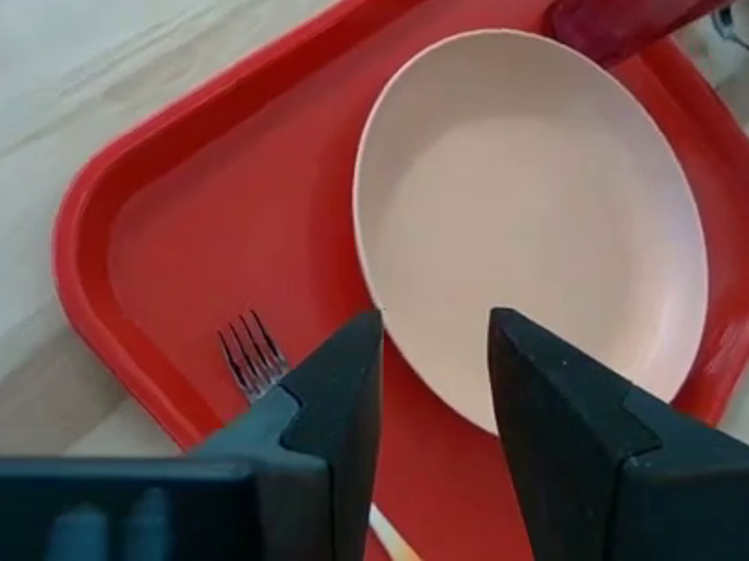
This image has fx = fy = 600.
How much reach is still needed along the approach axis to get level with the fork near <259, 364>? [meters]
0.160 m or so.

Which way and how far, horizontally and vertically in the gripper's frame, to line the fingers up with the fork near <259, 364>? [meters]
Shift 0.075 m left and 0.106 m down.

